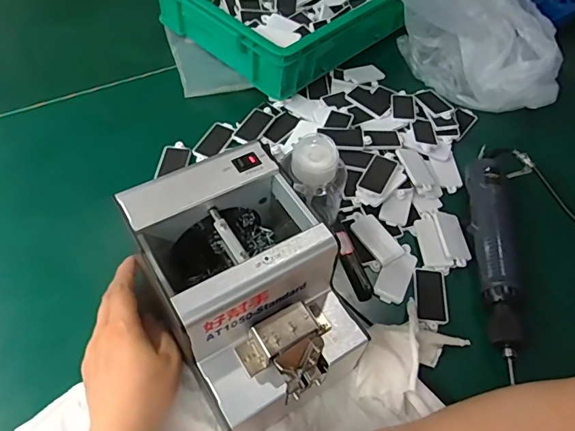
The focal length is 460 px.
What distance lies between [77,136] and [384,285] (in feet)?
1.344

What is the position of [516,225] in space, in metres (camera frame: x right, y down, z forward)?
(0.248, 0.011, 0.489)

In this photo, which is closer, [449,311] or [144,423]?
[144,423]

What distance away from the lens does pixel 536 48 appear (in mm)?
537

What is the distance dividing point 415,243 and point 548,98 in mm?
274

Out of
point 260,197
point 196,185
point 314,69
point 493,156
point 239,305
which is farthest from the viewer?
point 314,69

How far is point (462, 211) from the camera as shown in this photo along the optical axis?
0.522 m

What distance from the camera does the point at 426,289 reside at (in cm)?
47.7

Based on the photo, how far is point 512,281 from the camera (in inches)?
17.65

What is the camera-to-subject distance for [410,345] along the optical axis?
1.337 feet

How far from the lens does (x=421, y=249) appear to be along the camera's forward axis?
19.73 inches

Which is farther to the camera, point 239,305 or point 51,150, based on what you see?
point 51,150

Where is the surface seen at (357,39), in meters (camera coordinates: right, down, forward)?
(0.103, -0.256, 0.669)

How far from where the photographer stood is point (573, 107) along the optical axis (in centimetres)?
71.4

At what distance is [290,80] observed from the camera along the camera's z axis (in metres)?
0.602

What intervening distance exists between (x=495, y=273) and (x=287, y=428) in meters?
0.254

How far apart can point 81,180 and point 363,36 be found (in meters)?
0.436

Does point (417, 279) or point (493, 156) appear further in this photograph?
point (493, 156)

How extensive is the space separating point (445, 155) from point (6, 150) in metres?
0.537

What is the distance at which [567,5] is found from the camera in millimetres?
2010

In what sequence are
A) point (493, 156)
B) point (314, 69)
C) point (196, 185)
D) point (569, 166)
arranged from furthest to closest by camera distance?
point (569, 166) → point (314, 69) → point (493, 156) → point (196, 185)

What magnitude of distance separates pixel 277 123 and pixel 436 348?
0.336m

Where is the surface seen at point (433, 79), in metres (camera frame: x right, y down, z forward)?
(0.211, -0.196, 0.656)
